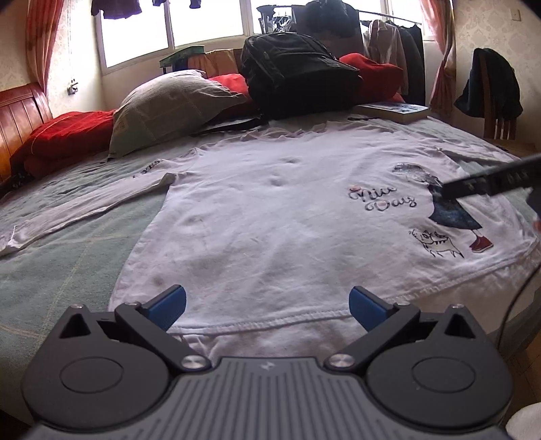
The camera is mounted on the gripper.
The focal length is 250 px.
(1) Is distance camera to the pale green bedspread at (x=61, y=257) smaller than 10 cm?
1: No
2: Yes
Solution: 1
(2) how far is it the pale green bedspread at (x=61, y=257) to the spot at pixel (x=91, y=166)
1: 28.0 cm
2: 52.2 cm
Solution: 2
(3) Estimate the distance from the camera to the spot at pixel (x=327, y=104).
1: 251.2 cm
2: 163.7 cm
3: 106.7 cm
4: 69.6 cm
Solution: 4
